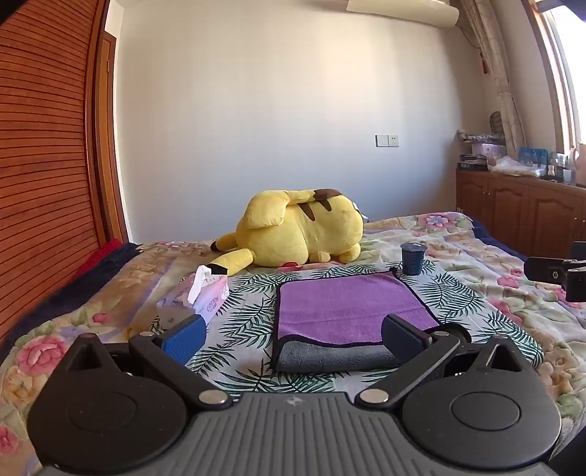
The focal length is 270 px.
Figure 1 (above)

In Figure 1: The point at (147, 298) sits 0.597 metres from the camera.
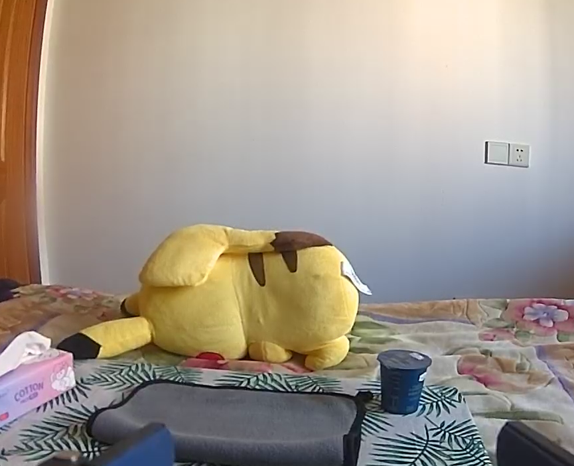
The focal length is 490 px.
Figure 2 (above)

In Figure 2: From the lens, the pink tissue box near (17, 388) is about 0.522 metres away.
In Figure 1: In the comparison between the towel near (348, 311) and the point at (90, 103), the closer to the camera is the towel near (348, 311).
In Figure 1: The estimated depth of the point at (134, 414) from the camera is 0.048 metres.
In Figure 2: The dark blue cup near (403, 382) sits 0.563 metres from the camera.
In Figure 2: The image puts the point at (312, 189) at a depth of 1.830 metres.
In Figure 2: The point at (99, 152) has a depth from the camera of 1.968 metres.
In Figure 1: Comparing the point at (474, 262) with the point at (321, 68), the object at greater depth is the point at (321, 68).
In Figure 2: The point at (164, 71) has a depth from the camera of 1.883 metres.
